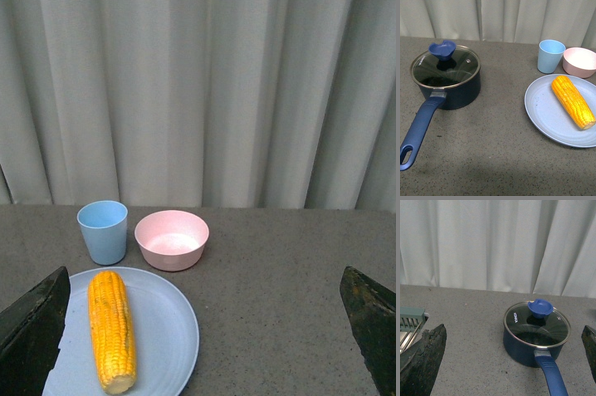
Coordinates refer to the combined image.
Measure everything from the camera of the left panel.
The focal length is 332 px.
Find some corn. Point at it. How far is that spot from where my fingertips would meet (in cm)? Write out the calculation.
Where the fingertips would meet: pixel (197, 275), depth: about 10.0 cm
Corn: pixel (109, 329), depth: about 36.9 cm
Forward = object depth - fingertip depth = 36.9 - 10.0 = 26.9 cm
Right of the fingertips: about -7.7 cm
Down from the fingertips: about 12.2 cm
Total distance = sqrt(forward^2 + right^2 + down^2) = sqrt(26.9^2 + (-7.7)^2 + 12.2^2) = 30.5 cm
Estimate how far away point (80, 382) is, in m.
0.358
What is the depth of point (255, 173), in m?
0.659
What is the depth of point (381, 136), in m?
0.620
